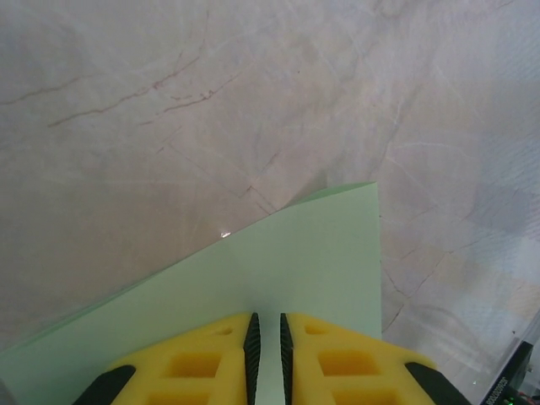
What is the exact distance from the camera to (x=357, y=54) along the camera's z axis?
90 millimetres

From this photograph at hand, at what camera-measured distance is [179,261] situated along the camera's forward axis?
2.87 inches

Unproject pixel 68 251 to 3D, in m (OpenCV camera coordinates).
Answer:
(-0.035, 0.008, 0.058)

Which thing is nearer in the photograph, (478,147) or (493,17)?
(493,17)

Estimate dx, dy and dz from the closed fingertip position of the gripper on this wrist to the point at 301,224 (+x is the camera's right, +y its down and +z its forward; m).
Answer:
(0.009, -0.029, 0.001)

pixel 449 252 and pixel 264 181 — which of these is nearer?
pixel 264 181

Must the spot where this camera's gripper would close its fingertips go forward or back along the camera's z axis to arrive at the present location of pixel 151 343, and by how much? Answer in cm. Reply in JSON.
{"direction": "back", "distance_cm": 1.9}

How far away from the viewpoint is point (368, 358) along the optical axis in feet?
0.218

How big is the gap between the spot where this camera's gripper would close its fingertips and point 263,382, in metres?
0.023

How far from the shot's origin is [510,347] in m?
0.370

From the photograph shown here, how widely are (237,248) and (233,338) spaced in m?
0.021

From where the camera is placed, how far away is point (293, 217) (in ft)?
0.300

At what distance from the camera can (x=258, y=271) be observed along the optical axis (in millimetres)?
88

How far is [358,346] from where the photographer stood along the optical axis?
69 mm

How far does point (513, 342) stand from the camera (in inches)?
14.71

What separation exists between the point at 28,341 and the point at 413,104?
0.406 feet

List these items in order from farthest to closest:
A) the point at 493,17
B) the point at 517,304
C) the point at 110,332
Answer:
the point at 517,304, the point at 493,17, the point at 110,332

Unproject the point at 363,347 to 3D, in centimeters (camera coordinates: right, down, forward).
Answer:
(2.0, 3.0, 6.8)

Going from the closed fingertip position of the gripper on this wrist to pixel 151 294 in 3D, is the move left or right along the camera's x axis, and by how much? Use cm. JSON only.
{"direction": "left", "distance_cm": 2.5}

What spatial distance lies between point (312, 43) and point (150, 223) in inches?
2.22

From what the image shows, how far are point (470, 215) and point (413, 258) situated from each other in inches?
2.28

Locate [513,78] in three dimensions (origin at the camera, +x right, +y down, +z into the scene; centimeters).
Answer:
(12.5, -6.3, 16.4)

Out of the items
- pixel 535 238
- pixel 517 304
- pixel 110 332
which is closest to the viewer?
pixel 110 332

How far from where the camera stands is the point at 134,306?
2.71 inches

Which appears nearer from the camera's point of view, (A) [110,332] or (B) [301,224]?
(A) [110,332]

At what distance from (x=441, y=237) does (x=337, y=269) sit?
0.265ft

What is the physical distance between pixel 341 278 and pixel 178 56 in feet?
0.279
